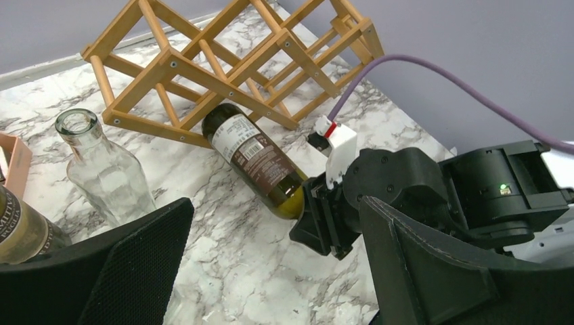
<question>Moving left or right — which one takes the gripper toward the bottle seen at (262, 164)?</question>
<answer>left</answer>
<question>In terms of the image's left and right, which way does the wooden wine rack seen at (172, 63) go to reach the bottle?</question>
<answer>right</answer>
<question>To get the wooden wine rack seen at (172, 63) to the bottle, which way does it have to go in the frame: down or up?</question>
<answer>down</answer>
